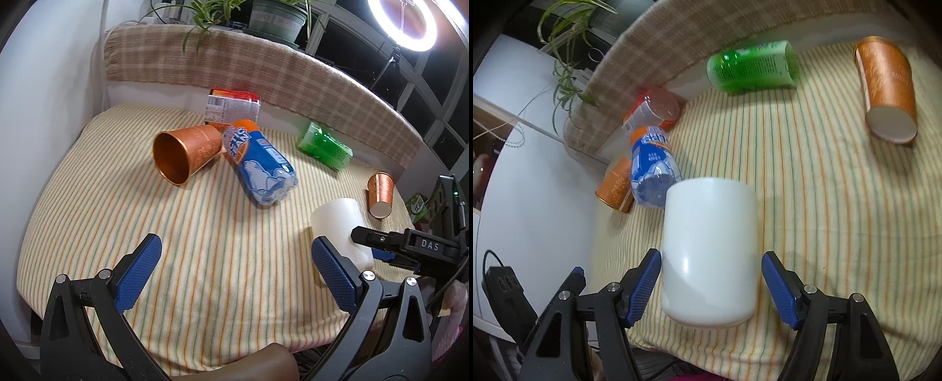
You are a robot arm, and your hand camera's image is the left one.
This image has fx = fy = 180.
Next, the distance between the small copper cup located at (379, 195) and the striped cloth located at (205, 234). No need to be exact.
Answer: Roughly 34 centimeters in a straight line.
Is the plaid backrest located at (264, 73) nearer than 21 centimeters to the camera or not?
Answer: no
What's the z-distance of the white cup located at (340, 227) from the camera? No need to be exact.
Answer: Depth: 18 centimeters.
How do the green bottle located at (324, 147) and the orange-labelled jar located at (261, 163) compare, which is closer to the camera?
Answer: The nearer one is the orange-labelled jar.
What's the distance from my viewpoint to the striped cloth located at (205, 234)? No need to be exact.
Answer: 21 centimeters or so.
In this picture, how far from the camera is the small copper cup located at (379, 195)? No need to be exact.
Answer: Estimated at 28 centimeters.
